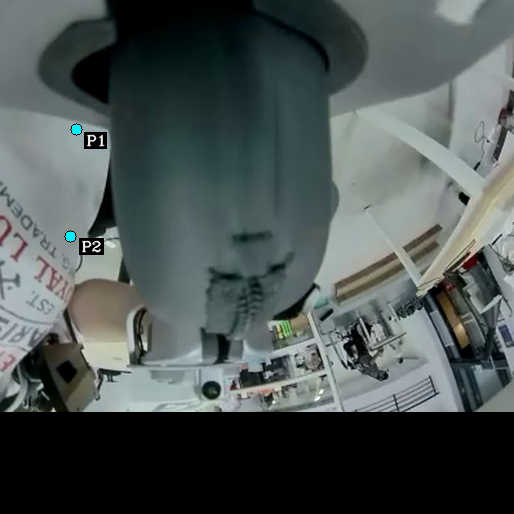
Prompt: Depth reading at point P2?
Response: approximately 17.1cm

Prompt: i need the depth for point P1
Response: approximately 18.4cm

